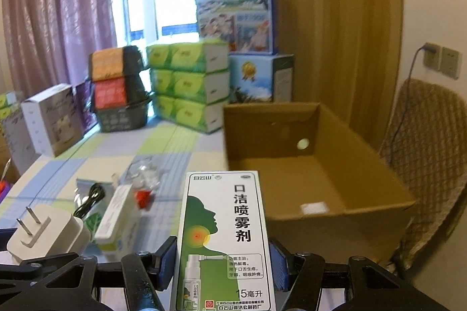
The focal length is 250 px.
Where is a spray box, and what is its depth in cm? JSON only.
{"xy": [223, 262], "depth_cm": 12.5}
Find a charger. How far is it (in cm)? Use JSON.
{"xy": [48, 231], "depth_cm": 15.6}
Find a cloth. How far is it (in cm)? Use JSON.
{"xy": [436, 152], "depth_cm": 53.4}
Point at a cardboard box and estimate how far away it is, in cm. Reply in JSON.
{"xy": [333, 202], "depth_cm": 43.0}
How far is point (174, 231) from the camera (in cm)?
39.5
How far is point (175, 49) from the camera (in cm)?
60.4
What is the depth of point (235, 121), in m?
0.506
